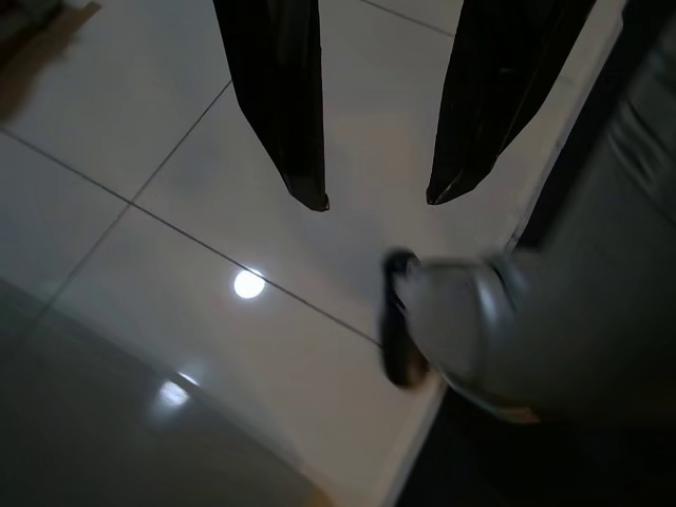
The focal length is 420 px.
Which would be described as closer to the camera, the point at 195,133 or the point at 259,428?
the point at 259,428

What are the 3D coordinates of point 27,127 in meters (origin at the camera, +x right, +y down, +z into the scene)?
(-0.602, -0.249, 0.818)

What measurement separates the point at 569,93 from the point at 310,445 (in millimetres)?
748

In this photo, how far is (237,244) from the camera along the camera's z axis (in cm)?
66.8

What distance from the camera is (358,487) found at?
530 millimetres

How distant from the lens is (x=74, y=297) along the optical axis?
2.156ft

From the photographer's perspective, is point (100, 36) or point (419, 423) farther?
point (100, 36)

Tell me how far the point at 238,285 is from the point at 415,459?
349 mm

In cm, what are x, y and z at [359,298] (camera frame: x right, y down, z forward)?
(3.2, 6.2, 62.3)

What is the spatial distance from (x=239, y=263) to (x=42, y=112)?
0.545 meters

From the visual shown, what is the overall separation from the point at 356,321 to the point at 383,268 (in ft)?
0.304

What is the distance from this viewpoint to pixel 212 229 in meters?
0.684

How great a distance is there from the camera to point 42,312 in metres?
0.649

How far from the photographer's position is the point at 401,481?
1.751ft

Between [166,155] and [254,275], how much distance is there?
0.958 feet

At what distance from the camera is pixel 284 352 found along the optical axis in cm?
59.8

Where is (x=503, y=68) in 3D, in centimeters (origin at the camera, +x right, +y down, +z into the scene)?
(2.7, -3.1, 7.0)

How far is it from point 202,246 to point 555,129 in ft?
2.096

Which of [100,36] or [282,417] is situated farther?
[100,36]

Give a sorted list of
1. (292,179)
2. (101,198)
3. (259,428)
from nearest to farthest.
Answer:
1. (292,179)
2. (259,428)
3. (101,198)

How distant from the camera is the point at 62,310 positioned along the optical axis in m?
0.649

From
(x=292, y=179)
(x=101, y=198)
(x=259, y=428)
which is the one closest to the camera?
(x=292, y=179)

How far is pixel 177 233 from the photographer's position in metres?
0.683
